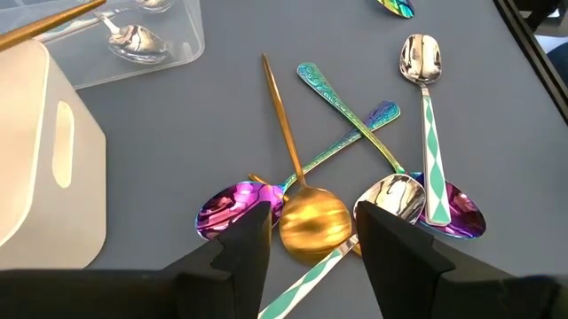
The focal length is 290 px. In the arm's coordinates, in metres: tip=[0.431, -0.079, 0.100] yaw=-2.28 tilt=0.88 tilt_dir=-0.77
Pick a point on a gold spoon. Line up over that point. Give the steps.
Gold spoon: at (314, 224)
Where the gripper would land: (292, 265)
Offset right in the image ≈ 0.015 m
Offset up in the image ≈ 0.024 m
Image right, in the arm's axes = (cos(yaw), sin(yaw)) = (cos(-2.28), sin(-2.28)) = (-0.651, -0.759)
Image up, in the arm's axes = (-sin(yaw), cos(yaw)) = (0.759, -0.651)
Move = offset right × image right + offset up × image up = 0.015 × (-0.651, -0.759) + 0.024 × (0.759, -0.651) = (0.008, -0.027) m
Goal = tip + move = (0.431, -0.079) + (0.008, -0.027) = (0.439, -0.106) m
Length of the move = √(0.008² + (-0.027)²) = 0.028 m
Already lined up (within 0.02 m)? 0.028 ≥ 0.02, so no
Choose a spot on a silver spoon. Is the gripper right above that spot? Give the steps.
Silver spoon: at (135, 43)
Where the gripper would land: (292, 265)
Offset right in the image ≈ -0.142 m
Offset up in the image ≈ 0.184 m
Image right, in the arm's axes = (cos(yaw), sin(yaw)) = (cos(-2.28), sin(-2.28)) = (-0.651, -0.759)
Image up, in the arm's axes = (-sin(yaw), cos(yaw)) = (0.759, -0.651)
Move = offset right × image right + offset up × image up = -0.142 × (-0.651, -0.759) + 0.184 × (0.759, -0.651) = (0.232, -0.012) m
Goal = tip + move = (0.431, -0.079) + (0.232, -0.012) = (0.663, -0.091) m
Length of the move = √(0.232² + (-0.012)²) = 0.232 m
Lined up (within 0.02 m)? 0.232 ≥ 0.02, so no
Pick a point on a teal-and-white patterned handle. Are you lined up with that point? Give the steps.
Teal-and-white patterned handle: at (438, 217)
Where the gripper would land: (292, 265)
Offset right in the image ≈ 0.103 m
Offset up in the image ≈ 0.029 m
Image right, in the arm's axes = (cos(yaw), sin(yaw)) = (cos(-2.28), sin(-2.28)) = (-0.651, -0.759)
Image up, in the arm's axes = (-sin(yaw), cos(yaw)) = (0.759, -0.651)
Move = offset right × image right + offset up × image up = 0.103 × (-0.651, -0.759) + 0.029 × (0.759, -0.651) = (-0.045, -0.097) m
Goal = tip + move = (0.431, -0.079) + (-0.045, -0.097) = (0.386, -0.176) m
Length of the move = √((-0.045)² + (-0.097)²) = 0.107 m
Lined up (within 0.02 m)? 0.107 ≥ 0.02, so no
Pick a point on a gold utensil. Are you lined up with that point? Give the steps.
Gold utensil: at (22, 32)
Where the gripper would land: (292, 265)
Offset right in the image ≈ -0.169 m
Offset up in the image ≈ 0.117 m
Image right, in the arm's axes = (cos(yaw), sin(yaw)) = (cos(-2.28), sin(-2.28)) = (-0.651, -0.759)
Image up, in the arm's axes = (-sin(yaw), cos(yaw)) = (0.759, -0.651)
Move = offset right × image right + offset up × image up = -0.169 × (-0.651, -0.759) + 0.117 × (0.759, -0.651) = (0.199, 0.052) m
Goal = tip + move = (0.431, -0.079) + (0.199, 0.052) = (0.630, -0.027) m
Length of the move = √(0.199² + 0.052²) = 0.206 m
Lined up (within 0.02 m)? 0.206 ≥ 0.02, so no
